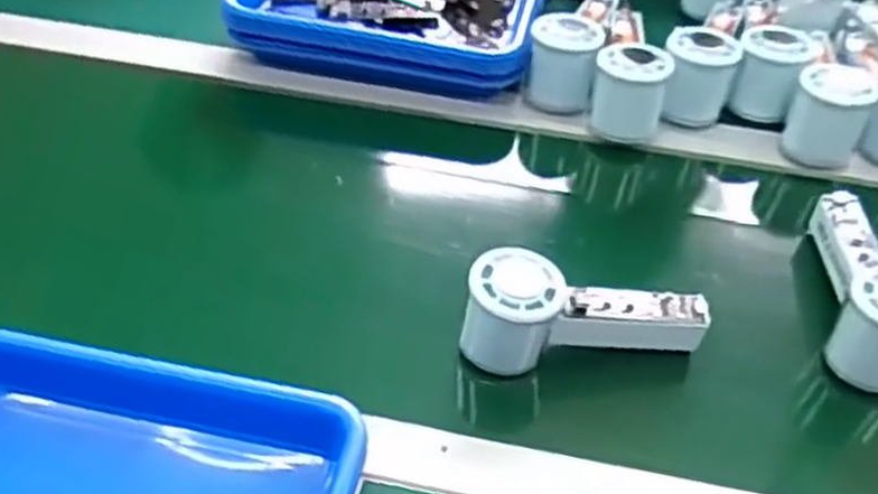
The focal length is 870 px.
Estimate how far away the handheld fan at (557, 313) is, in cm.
53.9
